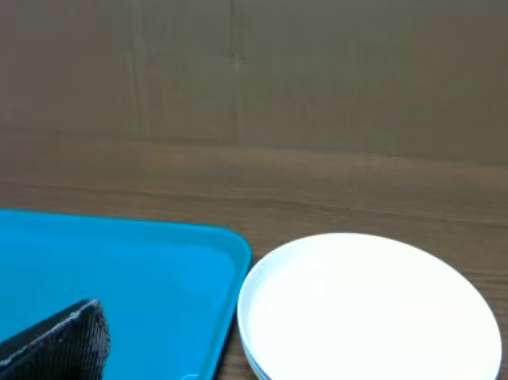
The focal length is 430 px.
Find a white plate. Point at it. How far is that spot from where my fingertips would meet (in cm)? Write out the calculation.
Where the fingertips would meet: at (309, 324), depth ≈ 9.5 cm
White plate: at (369, 325), depth ≈ 33.0 cm
Ahead = object depth − fingertip depth = 33.0 − 9.5 = 23.5 cm
Right of the fingertips ≈ 4.5 cm
Down from the fingertips ≈ 8.7 cm
Total distance = √(ahead² + right² + down²) = √(23.5² + 4.5² + 8.7²) = 25.5 cm
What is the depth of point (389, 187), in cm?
54.7
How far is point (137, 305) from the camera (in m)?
0.347
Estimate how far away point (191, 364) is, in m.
0.297
